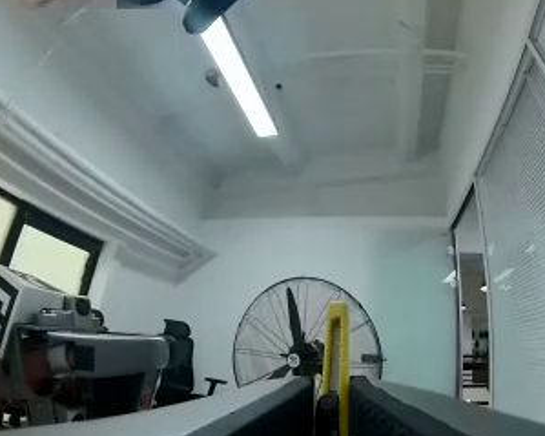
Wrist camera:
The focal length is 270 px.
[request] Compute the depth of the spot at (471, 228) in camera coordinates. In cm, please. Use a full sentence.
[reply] The spot at (471, 228) appears at a camera distance of 238.7 cm.
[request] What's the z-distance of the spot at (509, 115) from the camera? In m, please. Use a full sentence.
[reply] In camera coordinates, the spot at (509, 115) has a depth of 1.162 m.
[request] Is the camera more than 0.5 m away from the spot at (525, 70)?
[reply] Yes.
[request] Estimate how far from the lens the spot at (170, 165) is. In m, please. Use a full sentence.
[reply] Seen from the camera, the spot at (170, 165) lies at a depth of 3.436 m.
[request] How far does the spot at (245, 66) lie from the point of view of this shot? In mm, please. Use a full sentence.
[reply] In this image, the depth of the spot at (245, 66) is roughly 1961 mm.
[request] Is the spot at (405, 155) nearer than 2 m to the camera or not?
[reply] No.
